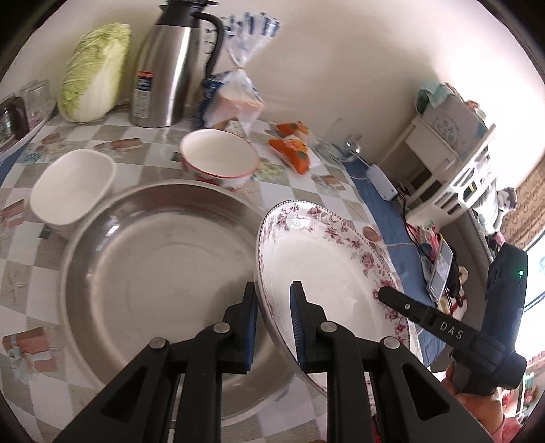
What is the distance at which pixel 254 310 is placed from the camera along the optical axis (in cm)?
9.5

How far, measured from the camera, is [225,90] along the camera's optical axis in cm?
30.5

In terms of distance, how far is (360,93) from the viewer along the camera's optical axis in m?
0.485

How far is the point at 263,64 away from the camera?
0.387 m

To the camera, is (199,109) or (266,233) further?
(199,109)

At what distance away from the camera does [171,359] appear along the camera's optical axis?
60mm

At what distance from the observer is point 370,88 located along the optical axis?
46.9 cm

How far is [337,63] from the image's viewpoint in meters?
0.398

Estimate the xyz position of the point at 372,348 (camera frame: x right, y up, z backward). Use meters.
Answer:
(0.039, -0.044, -0.065)

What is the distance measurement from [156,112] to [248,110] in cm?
18.2

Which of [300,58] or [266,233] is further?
[300,58]

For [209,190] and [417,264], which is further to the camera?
[417,264]

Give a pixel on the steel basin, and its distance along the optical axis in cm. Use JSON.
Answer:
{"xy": [163, 252], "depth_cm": 19.2}

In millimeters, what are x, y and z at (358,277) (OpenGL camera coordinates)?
(91, -46, -204)

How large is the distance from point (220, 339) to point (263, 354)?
0.422 feet

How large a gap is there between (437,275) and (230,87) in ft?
2.110

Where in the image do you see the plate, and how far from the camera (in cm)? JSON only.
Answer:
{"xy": [324, 269], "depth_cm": 18.5}

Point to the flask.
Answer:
[170, 64]

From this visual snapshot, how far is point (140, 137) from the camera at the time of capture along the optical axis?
29.9cm

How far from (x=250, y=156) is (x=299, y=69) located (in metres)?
0.343
